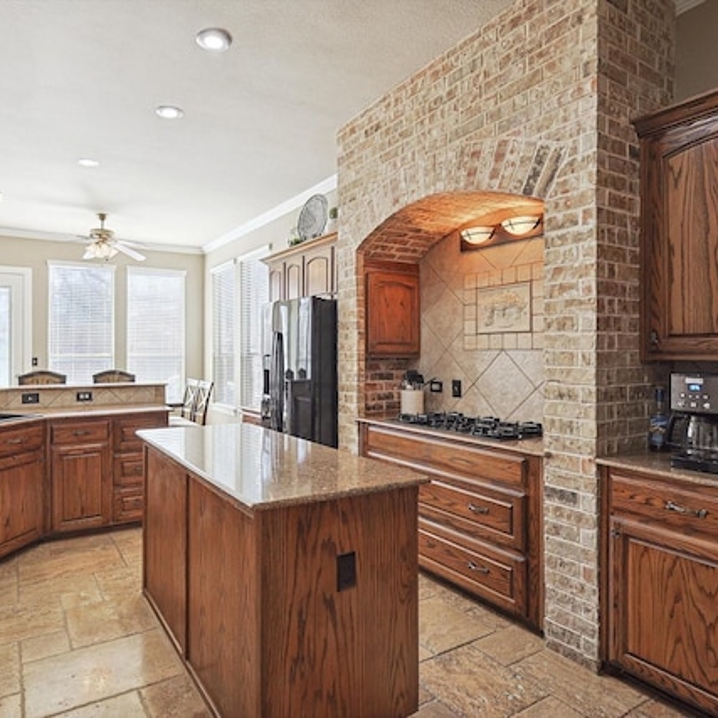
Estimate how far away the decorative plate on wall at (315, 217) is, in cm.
460.9
